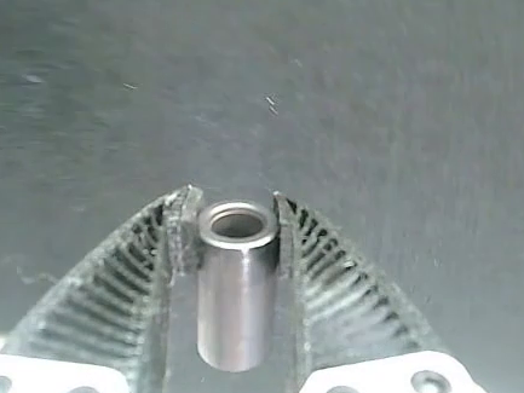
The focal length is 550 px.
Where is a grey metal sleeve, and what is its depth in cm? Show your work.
Pixel: (235, 282)
Edges: (236, 372), (240, 202)
Span in the image = √((240 − 236)² + (372 − 202)²) = 170 px
Physical span ≈ 3.9 cm
Depth = focal length × physical span ÷ span in the image = 550 × 3.9 ÷ 170 = 12.6 cm
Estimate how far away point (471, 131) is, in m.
0.27
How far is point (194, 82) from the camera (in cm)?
23.7
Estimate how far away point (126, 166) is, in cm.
23.0
